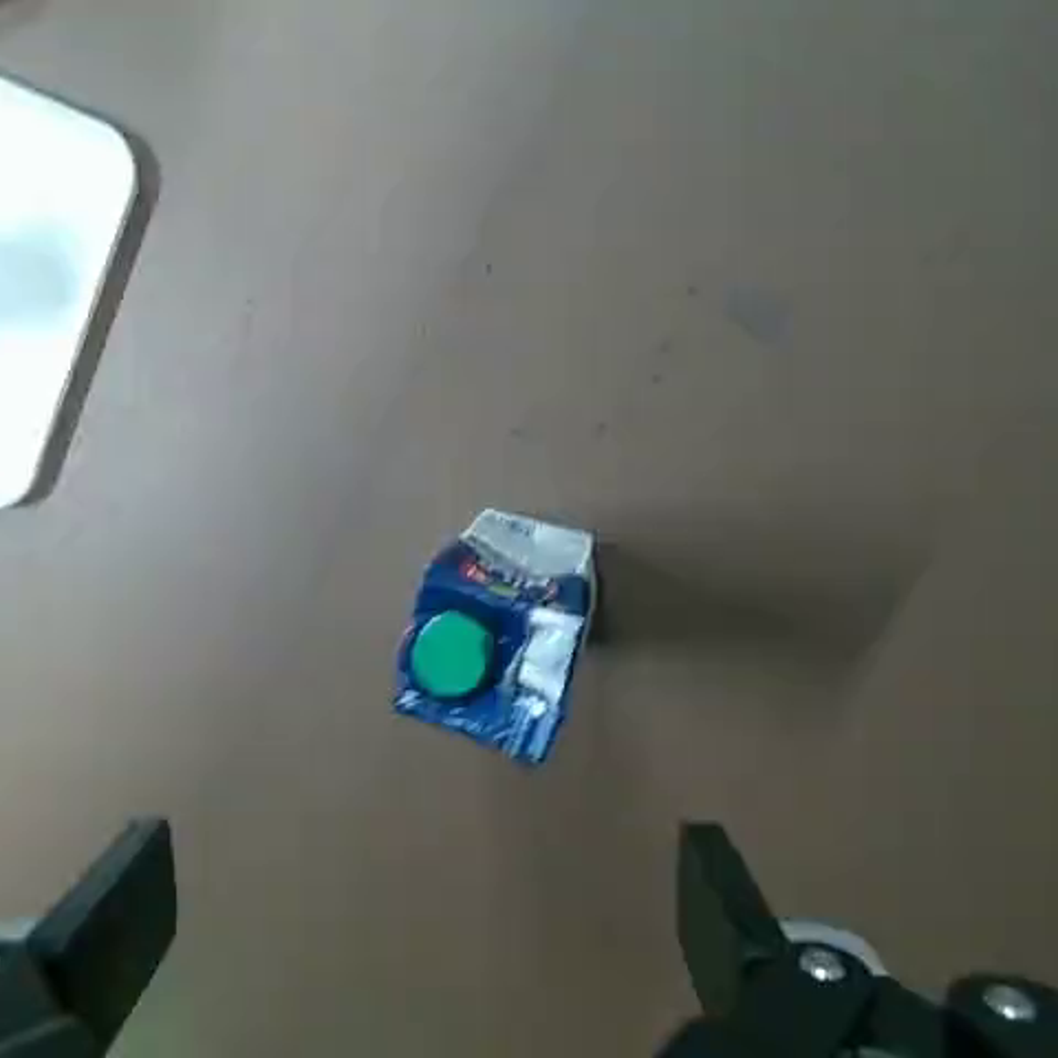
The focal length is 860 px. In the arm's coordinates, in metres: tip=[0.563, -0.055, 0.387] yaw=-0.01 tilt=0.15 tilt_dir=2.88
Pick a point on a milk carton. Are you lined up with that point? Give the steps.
Milk carton: pixel (499, 635)
Where the gripper would land: (529, 629)
Gap right in the picture ≈ -0.013 m
Gap up in the picture ≈ -0.004 m
Picture right, in the arm's axes = (cos(yaw), sin(yaw)) = (cos(-0.01), sin(-0.01)) = (1.000, -0.010)
Picture up, in the arm's axes = (-sin(yaw), cos(yaw)) = (0.010, 1.000)
Move = gap right × picture right + gap up × picture up = -0.013 × (1.000, -0.010) + (-0.004) × (0.010, 1.000) = (-0.013, -0.004) m
Target = tip + move = (0.563, -0.055) + (-0.013, -0.004) = (0.550, -0.059) m
Distance to move = √((-0.013)² + (-0.004)²) = 0.014 m
Lined up (within 0.02 m)? 0.014 < 0.02, so yes
